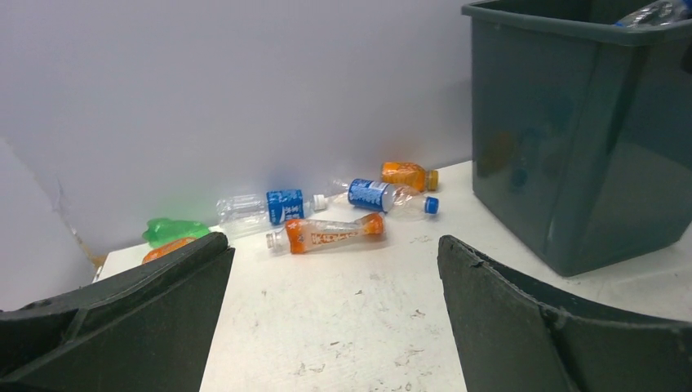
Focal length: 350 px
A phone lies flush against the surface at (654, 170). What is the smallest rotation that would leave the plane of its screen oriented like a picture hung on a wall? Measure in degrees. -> 2
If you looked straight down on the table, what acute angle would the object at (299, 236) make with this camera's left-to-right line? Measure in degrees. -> 1
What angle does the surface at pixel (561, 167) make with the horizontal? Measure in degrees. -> 87
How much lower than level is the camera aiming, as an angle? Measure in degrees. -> 34
